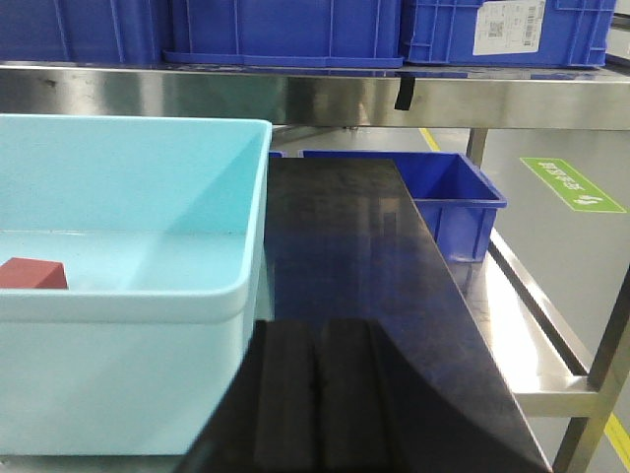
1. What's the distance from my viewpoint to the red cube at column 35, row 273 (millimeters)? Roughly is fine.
roughly 301 mm
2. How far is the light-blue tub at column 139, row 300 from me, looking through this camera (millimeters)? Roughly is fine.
roughly 185 mm
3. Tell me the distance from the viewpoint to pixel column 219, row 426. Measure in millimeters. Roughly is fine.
roughly 79 mm
